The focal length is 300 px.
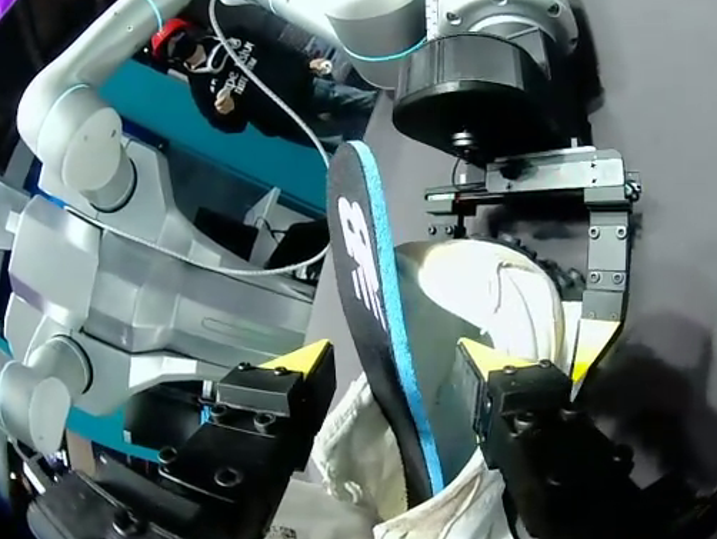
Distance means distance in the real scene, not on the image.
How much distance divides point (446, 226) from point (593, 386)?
0.447ft

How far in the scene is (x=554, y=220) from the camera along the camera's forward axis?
0.565ft

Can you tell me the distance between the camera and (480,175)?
16.4 centimetres

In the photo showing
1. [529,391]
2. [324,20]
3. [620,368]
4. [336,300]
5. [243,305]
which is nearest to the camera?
[529,391]

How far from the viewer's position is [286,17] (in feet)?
0.951

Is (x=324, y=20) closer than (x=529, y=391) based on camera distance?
No

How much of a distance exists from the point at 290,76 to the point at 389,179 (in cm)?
119.1

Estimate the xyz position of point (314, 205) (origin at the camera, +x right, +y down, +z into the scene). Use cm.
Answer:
(-35.5, -50.8, 237.6)

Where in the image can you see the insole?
(376, 319)

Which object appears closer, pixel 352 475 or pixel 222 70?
pixel 352 475

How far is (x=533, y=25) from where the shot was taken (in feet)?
0.350

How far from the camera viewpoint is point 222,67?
1.072m

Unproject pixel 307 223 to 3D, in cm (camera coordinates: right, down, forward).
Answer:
(-15.6, -13.7, 91.0)

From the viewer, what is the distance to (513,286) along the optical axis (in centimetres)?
10.5

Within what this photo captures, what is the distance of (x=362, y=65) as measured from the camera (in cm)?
26.3

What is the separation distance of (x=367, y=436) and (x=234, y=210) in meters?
2.335

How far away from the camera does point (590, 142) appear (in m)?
0.154

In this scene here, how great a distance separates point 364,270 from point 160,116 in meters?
2.189
